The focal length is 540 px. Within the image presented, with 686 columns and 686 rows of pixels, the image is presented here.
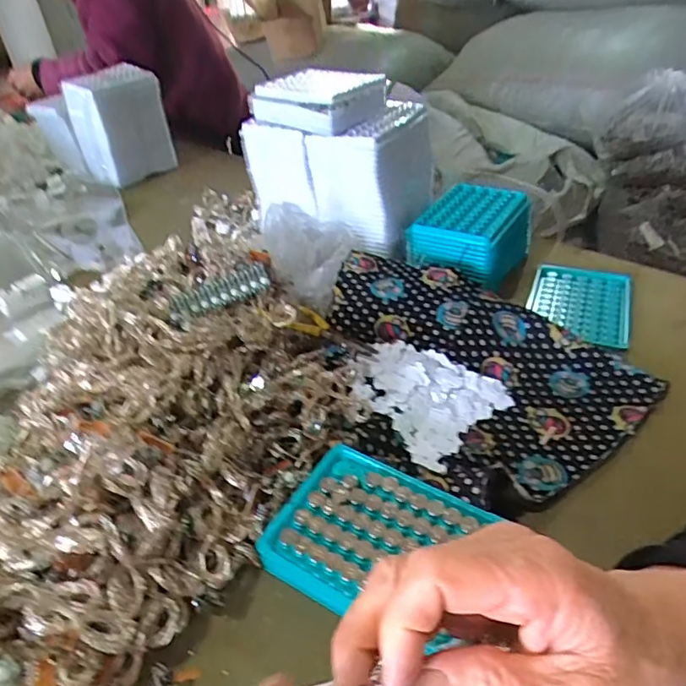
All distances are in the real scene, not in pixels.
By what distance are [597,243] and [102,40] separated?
141.9cm

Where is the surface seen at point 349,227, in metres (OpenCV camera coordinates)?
(0.007, -0.127, 0.589)

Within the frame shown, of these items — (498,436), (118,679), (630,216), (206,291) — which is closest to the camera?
(118,679)

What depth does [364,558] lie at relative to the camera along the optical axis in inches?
12.63

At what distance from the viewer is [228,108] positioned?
1.347 m

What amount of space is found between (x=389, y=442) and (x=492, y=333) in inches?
5.82

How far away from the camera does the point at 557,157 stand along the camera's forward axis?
173.5 centimetres

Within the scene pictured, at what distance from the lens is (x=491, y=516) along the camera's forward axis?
336 millimetres

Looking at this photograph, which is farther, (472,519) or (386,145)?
(386,145)

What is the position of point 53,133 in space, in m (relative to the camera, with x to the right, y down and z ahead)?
(-0.496, -0.360, 0.920)

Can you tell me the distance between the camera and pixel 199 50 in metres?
1.241

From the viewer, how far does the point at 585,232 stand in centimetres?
169.1

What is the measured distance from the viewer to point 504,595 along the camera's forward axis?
0.178 m

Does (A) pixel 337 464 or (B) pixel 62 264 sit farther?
(B) pixel 62 264

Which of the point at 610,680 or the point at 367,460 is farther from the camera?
the point at 367,460

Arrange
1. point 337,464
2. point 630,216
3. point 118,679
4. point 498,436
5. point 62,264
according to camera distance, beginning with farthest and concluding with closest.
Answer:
1. point 630,216
2. point 62,264
3. point 498,436
4. point 337,464
5. point 118,679

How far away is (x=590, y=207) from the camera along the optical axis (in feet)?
5.524

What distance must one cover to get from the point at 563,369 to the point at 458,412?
0.108 meters

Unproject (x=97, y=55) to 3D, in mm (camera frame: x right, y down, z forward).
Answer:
(-518, -607, 1133)

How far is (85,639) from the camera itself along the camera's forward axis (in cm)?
28.0

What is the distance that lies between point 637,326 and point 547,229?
118.9 cm

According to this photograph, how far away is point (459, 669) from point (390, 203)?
1.513ft

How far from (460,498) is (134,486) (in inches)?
7.95
